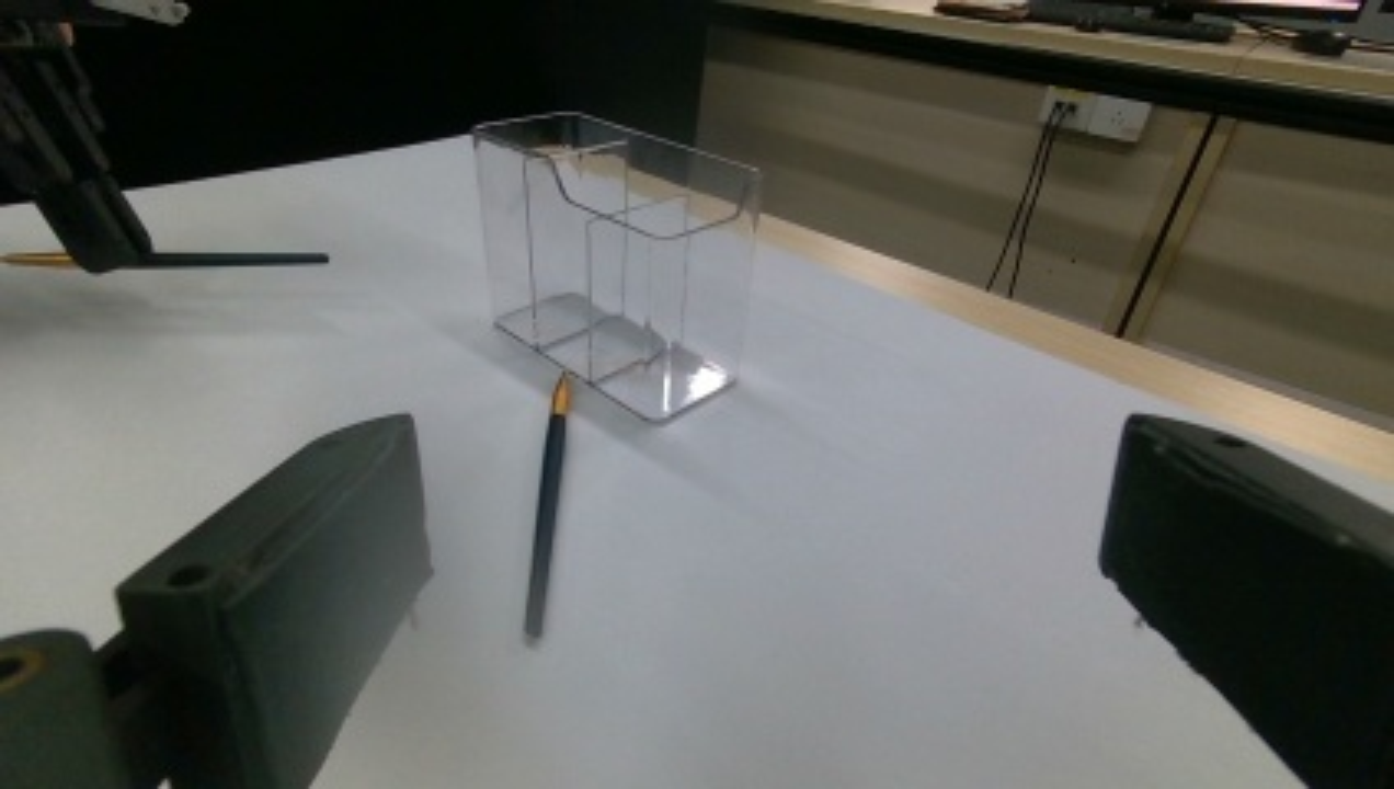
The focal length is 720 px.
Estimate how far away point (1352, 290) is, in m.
1.153
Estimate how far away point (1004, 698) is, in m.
0.205
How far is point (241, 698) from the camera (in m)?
0.056
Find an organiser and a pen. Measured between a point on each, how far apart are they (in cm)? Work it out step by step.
Organiser: at (596, 258), depth ~ 28.7 cm
Pen: at (553, 452), depth ~ 27.8 cm
Gap across the image ~ 7.9 cm
Depth gap = 28.7 - 27.8 = 0.9 cm
Straight-line distance = sqrt(gap across the image**2 + depth gap**2) = sqrt(7.9**2 + 0.9**2) = 8.0 cm
